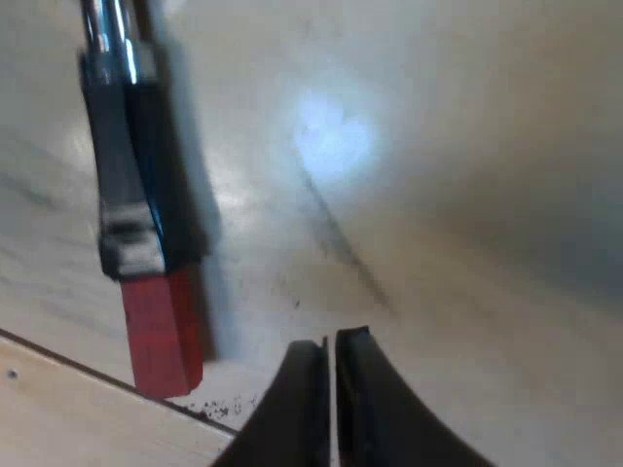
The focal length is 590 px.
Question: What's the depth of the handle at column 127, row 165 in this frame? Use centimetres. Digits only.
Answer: 20.6

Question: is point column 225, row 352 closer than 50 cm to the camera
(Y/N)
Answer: Y.

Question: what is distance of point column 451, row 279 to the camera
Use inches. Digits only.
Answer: 8.6

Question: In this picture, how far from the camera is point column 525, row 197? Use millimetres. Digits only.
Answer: 209

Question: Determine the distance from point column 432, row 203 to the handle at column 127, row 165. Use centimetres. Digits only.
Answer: 10.8

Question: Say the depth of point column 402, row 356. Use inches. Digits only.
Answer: 8.9

